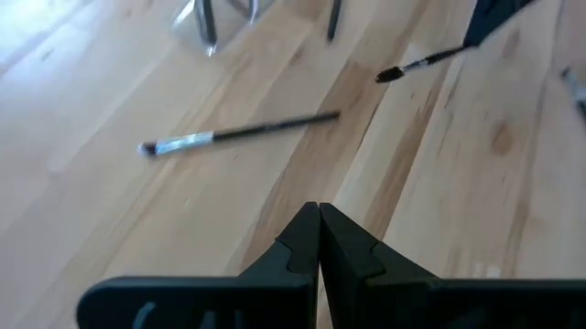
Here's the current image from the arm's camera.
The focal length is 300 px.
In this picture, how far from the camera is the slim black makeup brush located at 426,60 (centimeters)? Approximately 27.8 cm.
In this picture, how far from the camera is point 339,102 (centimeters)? Approximately 25.0 cm.
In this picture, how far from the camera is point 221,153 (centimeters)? Approximately 22.2 cm.
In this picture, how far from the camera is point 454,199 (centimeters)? Approximately 23.0 cm.
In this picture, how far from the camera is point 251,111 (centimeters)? Approximately 23.7 cm.
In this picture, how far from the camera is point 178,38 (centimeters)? Approximately 25.4 cm.
